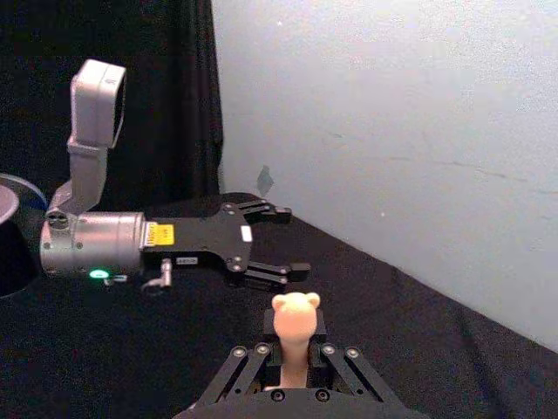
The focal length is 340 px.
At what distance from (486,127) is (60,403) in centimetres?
51.4

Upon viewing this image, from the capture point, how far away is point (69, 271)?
28.3 cm

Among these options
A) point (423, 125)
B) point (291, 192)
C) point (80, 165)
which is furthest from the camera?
point (291, 192)

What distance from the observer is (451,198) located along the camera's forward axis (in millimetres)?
445

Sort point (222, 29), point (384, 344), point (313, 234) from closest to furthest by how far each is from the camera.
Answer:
point (384, 344)
point (313, 234)
point (222, 29)

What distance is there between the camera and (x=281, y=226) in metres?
0.678

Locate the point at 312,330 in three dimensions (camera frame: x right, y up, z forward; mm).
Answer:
(15, -50, 141)

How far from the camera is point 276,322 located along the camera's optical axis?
0.141 m

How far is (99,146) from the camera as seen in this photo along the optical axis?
0.218m

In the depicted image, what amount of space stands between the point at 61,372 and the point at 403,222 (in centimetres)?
45.9

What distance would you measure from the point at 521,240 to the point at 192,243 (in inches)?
14.28

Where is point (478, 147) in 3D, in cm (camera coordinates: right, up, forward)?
(24.0, 7.5, 40.5)

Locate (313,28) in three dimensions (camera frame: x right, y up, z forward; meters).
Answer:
(0.062, 0.310, 0.583)

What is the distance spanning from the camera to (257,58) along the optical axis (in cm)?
73.2

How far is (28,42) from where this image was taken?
27.78 inches

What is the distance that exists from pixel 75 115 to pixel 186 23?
2.467 ft

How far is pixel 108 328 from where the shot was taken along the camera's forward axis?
387 mm

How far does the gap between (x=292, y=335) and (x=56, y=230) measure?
8.79 inches

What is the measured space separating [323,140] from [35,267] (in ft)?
1.552

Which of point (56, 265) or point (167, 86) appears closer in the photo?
point (56, 265)

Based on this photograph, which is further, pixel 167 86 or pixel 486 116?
pixel 167 86

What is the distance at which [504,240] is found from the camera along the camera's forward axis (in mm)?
401

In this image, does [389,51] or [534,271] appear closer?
[534,271]
